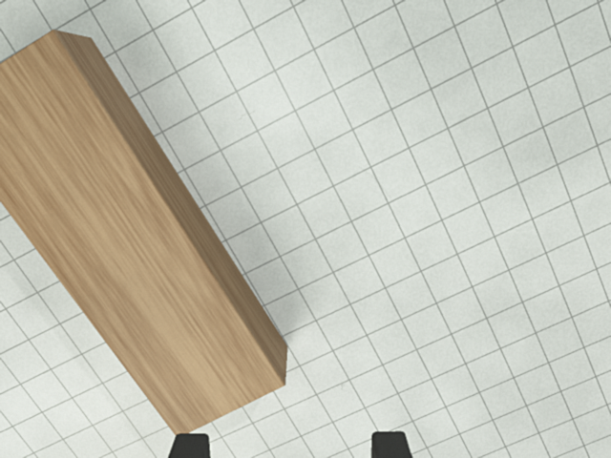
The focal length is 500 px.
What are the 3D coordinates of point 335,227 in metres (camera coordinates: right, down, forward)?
(0.010, 0.000, 0.160)

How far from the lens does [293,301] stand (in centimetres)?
16.7

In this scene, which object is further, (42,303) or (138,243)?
(42,303)

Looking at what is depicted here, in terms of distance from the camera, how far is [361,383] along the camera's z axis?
0.575 ft

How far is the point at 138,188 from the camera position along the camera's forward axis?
132 millimetres

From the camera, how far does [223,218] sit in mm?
159

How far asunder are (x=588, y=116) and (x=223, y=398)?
13.8 centimetres

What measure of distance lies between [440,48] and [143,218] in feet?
0.32

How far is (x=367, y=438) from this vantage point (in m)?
0.18

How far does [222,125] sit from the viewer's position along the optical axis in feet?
0.49

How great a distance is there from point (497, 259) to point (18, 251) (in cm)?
15.5

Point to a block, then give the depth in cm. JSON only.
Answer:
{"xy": [129, 236], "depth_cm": 13.6}

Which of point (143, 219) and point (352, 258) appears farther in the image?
point (352, 258)

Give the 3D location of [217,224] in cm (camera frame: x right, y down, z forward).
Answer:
(-2.8, -0.1, 15.9)

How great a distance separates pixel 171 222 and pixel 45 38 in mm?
54

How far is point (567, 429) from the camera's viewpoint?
181 mm

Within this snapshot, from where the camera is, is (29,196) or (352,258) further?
(352,258)

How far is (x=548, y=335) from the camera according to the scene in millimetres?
170
